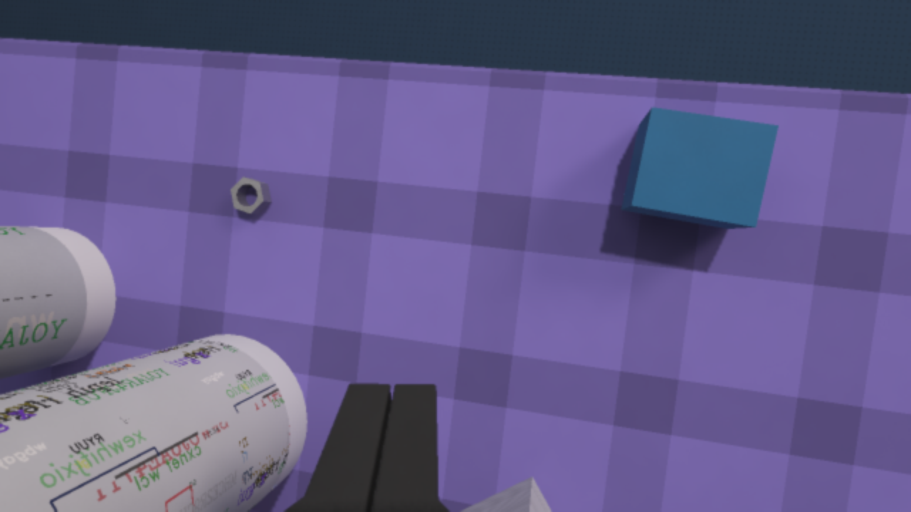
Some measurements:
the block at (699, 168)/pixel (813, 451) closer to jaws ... block at (699, 168)
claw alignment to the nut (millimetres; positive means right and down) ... -73, -21
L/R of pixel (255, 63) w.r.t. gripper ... left
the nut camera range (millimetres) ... 223
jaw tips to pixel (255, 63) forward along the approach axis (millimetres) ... 130
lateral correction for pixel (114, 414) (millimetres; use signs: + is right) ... -74
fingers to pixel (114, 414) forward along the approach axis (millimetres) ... 7
